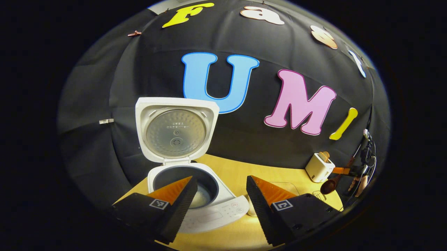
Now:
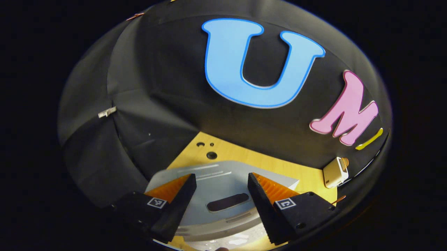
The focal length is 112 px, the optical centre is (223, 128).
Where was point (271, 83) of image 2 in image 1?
[225, 94]
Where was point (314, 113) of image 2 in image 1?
[264, 110]
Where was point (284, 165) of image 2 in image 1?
[262, 168]
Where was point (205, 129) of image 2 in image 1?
hidden
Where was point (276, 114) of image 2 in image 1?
[235, 118]
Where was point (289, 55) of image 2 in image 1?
[233, 72]
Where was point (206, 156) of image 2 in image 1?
hidden
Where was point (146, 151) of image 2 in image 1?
[135, 163]
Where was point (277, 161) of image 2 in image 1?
[254, 166]
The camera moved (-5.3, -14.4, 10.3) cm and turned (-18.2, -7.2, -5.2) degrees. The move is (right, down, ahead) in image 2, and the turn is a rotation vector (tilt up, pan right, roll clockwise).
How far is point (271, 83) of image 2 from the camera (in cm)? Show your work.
In image 1: (225, 94)
Lens distortion: too large to triangulate
Depth ~ 27.2 cm
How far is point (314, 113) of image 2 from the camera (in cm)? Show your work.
In image 1: (264, 110)
Lens distortion: too large to triangulate
Depth ~ 28.3 cm
